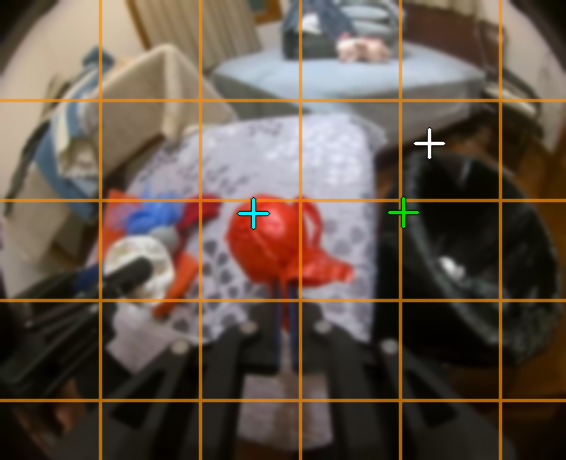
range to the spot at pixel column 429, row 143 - 985 mm
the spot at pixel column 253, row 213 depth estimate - 122 mm
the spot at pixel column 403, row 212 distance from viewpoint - 226 mm
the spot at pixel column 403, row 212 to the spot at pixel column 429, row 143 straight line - 1154 mm
